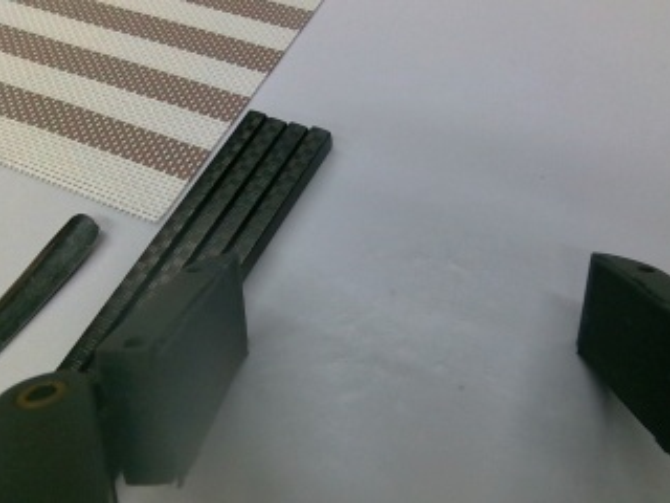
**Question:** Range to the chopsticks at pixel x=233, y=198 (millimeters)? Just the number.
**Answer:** 118

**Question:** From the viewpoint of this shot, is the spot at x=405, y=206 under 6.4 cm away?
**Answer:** No.

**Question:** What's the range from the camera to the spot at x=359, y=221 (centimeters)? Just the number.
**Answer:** 11.8

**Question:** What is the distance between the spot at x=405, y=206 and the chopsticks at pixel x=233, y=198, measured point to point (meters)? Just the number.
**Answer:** 0.044

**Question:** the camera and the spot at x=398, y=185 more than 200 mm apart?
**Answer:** No.

